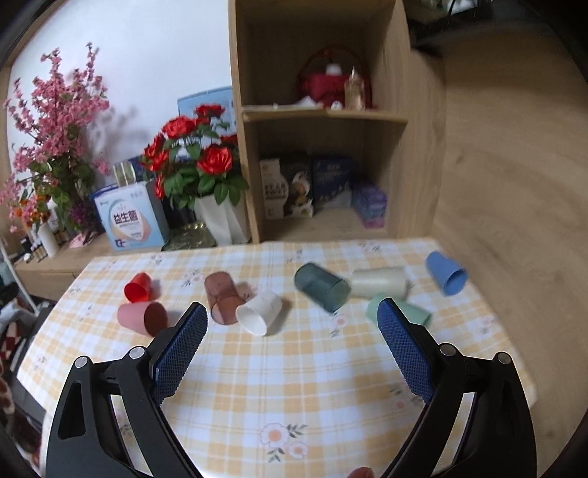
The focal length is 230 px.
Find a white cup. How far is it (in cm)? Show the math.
Location: (256, 316)
Edge pixels: (246, 302), (273, 320)
Span in pixels = sqrt((273 - 246)^2 + (320 - 302)^2) = 32 px
Actual span: about 5.4 cm
Distance from the camera = focal length * actual span / span in pixels = 230 * 5.4 / 32 = 38.8 cm
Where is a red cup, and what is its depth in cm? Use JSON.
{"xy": [137, 289], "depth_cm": 44.3}
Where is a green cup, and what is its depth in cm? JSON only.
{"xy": [415, 314], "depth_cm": 30.6}
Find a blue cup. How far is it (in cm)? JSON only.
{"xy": [445, 271], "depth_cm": 39.8}
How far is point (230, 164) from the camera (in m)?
0.467
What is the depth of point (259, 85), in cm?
67.4
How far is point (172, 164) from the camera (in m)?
0.461
